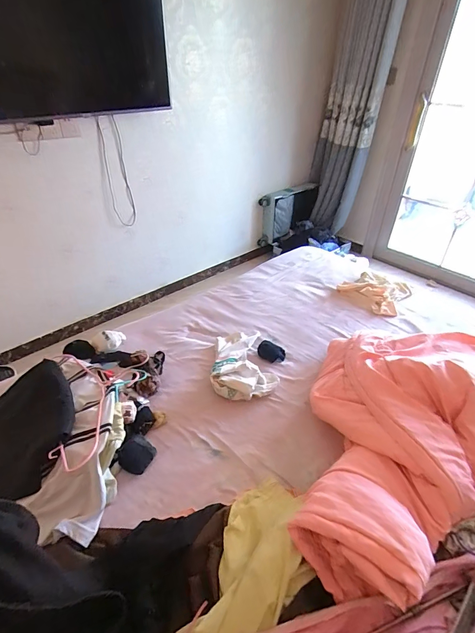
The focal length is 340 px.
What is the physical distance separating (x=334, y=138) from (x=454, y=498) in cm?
212.8

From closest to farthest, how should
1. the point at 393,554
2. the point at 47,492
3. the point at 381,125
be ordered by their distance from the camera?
the point at 393,554 < the point at 47,492 < the point at 381,125

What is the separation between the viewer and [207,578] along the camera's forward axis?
24.89 inches

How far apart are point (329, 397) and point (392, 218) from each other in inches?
75.72

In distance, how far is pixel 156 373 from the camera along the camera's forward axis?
3.364ft

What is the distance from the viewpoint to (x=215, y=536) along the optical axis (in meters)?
0.692

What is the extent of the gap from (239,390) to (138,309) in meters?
1.281

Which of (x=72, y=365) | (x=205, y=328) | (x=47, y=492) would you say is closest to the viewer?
(x=47, y=492)

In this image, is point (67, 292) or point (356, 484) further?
point (67, 292)

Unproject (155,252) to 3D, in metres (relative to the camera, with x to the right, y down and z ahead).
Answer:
(-0.499, -0.389, 2.039)

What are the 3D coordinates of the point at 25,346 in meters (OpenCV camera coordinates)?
(-1.089, 0.156, 1.730)

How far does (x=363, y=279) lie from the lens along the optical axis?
55.91 inches

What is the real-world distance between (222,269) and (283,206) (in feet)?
1.978

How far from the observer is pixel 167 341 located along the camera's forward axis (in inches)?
47.43

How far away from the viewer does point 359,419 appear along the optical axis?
0.789 meters

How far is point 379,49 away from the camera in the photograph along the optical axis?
5.840 feet

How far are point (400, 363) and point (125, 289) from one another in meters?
1.615

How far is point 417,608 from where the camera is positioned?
547 mm

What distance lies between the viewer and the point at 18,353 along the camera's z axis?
1.715m

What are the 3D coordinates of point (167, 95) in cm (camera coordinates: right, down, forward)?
(-31.6, -100.2, 152.4)

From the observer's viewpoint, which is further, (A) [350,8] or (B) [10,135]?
(A) [350,8]

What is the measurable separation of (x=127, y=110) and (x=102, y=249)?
695 mm

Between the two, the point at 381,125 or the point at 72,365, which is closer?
the point at 72,365
